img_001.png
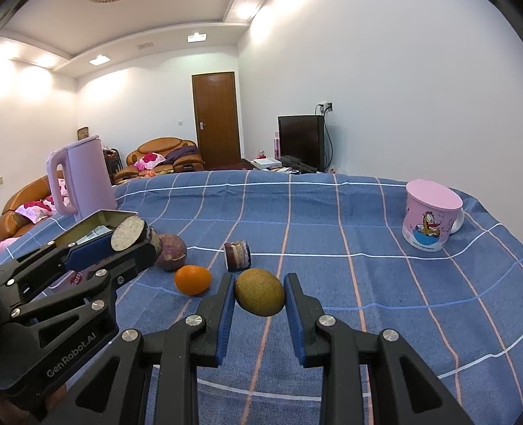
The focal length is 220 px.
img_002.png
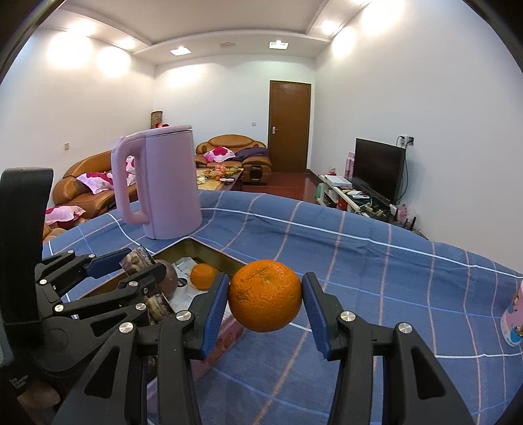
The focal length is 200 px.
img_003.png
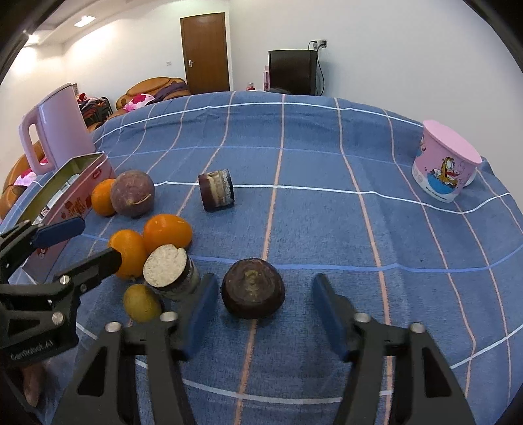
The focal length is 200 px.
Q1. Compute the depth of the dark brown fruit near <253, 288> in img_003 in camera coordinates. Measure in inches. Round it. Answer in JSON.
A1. {"value_in": 4}

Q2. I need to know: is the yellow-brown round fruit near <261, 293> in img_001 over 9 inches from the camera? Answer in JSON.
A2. {"value": false}

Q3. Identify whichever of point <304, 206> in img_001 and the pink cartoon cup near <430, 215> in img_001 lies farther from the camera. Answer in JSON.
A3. {"value": "point <304, 206> in img_001"}

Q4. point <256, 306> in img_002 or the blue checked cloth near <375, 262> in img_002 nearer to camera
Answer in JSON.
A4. {"value": "point <256, 306> in img_002"}

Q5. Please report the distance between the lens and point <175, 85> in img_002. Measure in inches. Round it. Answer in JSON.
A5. {"value_in": 128}

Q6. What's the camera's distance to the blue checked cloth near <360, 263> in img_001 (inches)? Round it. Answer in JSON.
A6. {"value_in": 10}

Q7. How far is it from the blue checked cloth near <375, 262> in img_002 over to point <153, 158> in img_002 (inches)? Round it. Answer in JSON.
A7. {"value_in": 16}

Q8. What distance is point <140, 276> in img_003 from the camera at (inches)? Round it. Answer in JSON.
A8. {"value_in": 5}

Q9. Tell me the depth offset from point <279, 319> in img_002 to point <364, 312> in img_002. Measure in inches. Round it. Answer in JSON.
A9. {"value_in": 5}

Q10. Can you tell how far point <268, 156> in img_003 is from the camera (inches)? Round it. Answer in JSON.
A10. {"value_in": 10}

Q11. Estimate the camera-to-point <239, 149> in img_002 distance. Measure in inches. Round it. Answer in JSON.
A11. {"value_in": 139}

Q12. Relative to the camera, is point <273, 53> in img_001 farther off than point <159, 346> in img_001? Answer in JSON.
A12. {"value": true}

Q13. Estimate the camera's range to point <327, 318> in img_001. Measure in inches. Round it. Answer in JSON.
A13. {"value_in": 3}

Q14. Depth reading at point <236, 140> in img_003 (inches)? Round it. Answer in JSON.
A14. {"value_in": 11}

